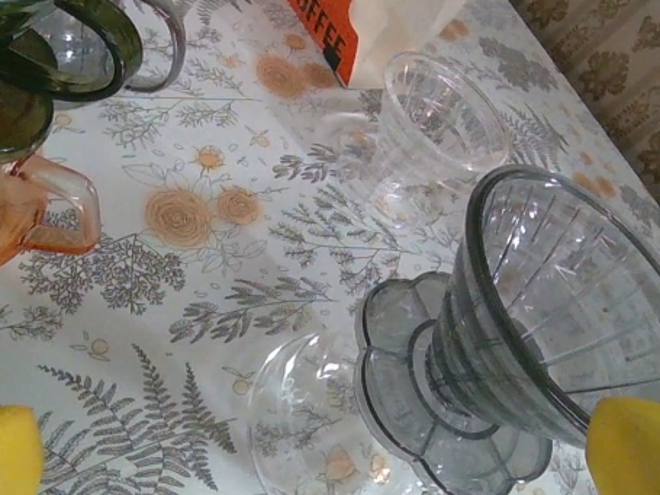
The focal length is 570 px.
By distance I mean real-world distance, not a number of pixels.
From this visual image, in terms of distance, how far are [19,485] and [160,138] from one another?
0.289m

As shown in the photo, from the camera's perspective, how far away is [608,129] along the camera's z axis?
2.577 ft

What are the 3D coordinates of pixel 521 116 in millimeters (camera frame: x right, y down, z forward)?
(211, -145, 627)

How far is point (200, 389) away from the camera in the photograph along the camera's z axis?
282 mm

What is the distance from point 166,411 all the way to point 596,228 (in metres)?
0.204

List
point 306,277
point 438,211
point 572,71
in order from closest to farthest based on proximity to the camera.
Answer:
point 306,277, point 438,211, point 572,71

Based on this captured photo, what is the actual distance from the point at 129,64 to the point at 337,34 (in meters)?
0.328

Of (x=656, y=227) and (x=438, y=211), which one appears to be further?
(x=656, y=227)

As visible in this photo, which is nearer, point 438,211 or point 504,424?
point 504,424

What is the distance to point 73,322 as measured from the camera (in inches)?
10.43

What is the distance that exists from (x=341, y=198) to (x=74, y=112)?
0.609 feet

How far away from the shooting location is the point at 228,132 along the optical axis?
38.3cm

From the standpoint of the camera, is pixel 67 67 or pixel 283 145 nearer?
pixel 67 67

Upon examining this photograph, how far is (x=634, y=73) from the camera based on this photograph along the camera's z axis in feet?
2.461

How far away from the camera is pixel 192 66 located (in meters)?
0.399

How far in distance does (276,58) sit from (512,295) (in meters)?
0.307

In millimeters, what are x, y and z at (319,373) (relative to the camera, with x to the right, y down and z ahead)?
(-6, 71, 323)

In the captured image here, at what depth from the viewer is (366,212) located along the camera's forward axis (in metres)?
0.413

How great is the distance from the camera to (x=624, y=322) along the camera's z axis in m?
0.216

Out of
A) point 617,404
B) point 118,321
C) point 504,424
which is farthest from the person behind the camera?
point 118,321

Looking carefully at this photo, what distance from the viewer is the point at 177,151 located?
1.153 ft

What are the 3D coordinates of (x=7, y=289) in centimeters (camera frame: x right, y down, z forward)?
(-15.1, 2.0, 25.6)

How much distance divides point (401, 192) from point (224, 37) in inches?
7.29
